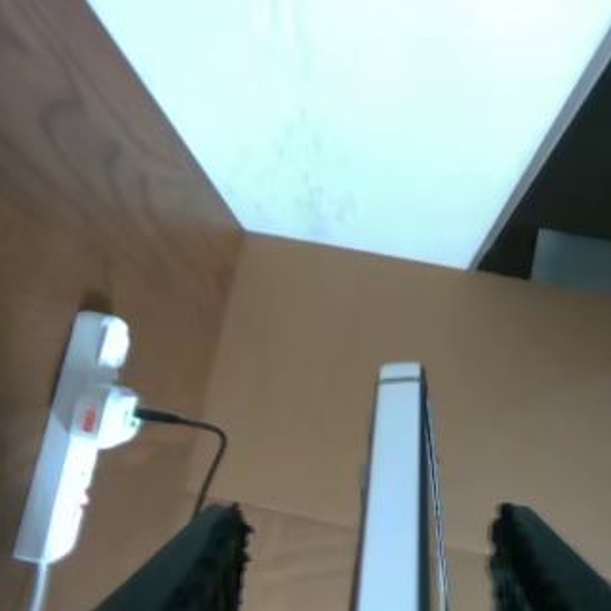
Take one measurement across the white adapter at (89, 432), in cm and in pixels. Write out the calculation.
Actual size ~ 20.6 cm
Opposite edges: (57, 559), (119, 319)
Size in the image = sqrt((119 - 57)**2 + (559 - 319)**2) = 248 px
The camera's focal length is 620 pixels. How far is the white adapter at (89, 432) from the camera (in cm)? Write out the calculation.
Depth = focal length * actual size / size in the image = 620 * 20.6 / 248 = 51.5 cm
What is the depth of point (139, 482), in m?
0.73
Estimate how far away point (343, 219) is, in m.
0.83
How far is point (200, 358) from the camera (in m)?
0.89
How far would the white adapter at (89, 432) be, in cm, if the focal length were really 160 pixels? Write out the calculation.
Depth = focal length * actual size / size in the image = 160 * 20.6 / 248 = 13.3 cm
